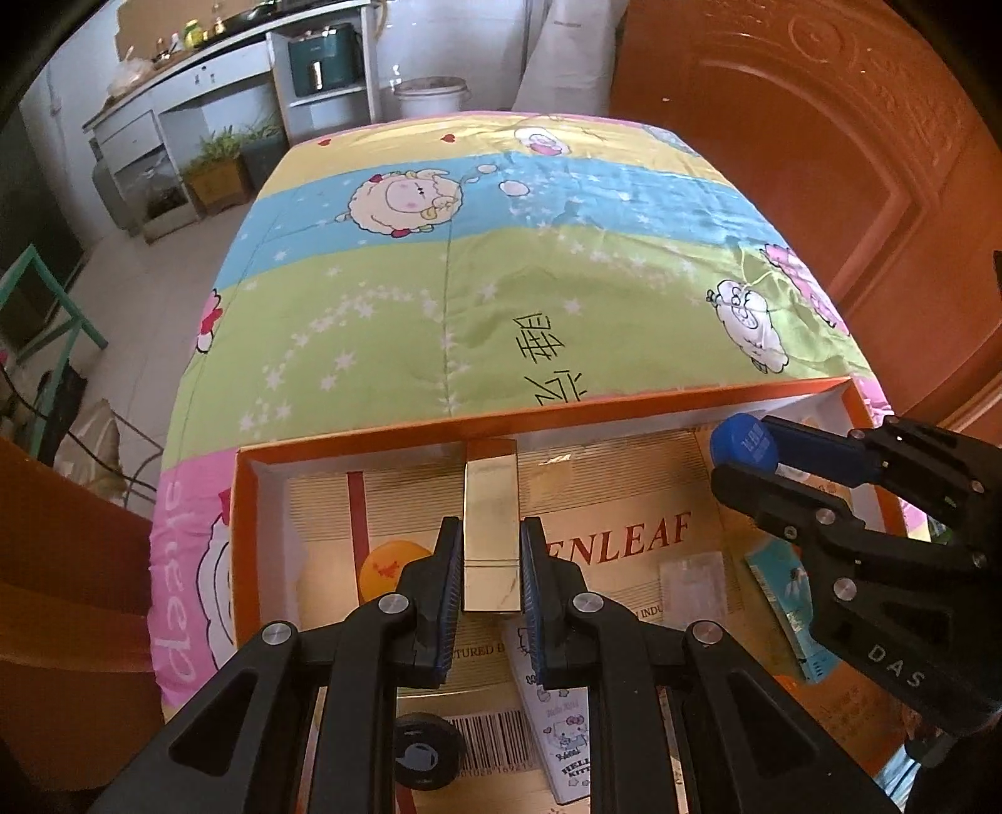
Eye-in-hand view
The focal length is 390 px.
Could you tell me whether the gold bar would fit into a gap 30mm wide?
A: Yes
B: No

A

